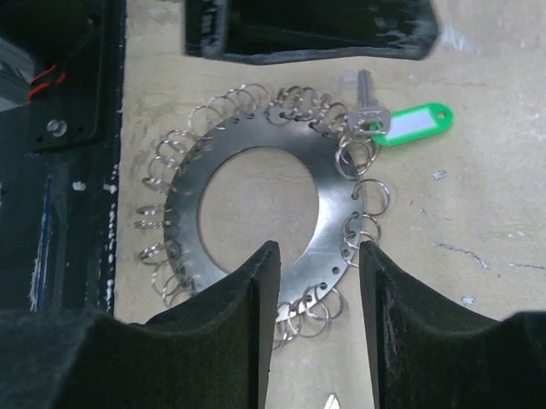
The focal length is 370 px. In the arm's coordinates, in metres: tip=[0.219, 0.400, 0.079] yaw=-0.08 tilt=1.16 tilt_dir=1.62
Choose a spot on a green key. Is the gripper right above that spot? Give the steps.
Green key: at (423, 121)
Spot straight below the gripper: (355, 264)
Gap right in the image ≈ 0.044 m
Gap up in the image ≈ 0.079 m
Image right, in the arm's axes = (cos(yaw), sin(yaw)) = (cos(-0.08), sin(-0.08)) = (0.997, -0.080)
Image up, in the arm's axes = (-sin(yaw), cos(yaw)) = (0.080, 0.997)
Move = gap right * image right + gap up * image up = 0.044 * (0.997, -0.080) + 0.079 * (0.080, 0.997) = (0.050, 0.075) m
Target = tip + move = (0.219, 0.400) + (0.050, 0.075) = (0.269, 0.475) m
Distance to move = sqrt(0.050^2 + 0.075^2) = 0.090 m
Lined up (within 0.02 m)? 0.090 >= 0.02, so no
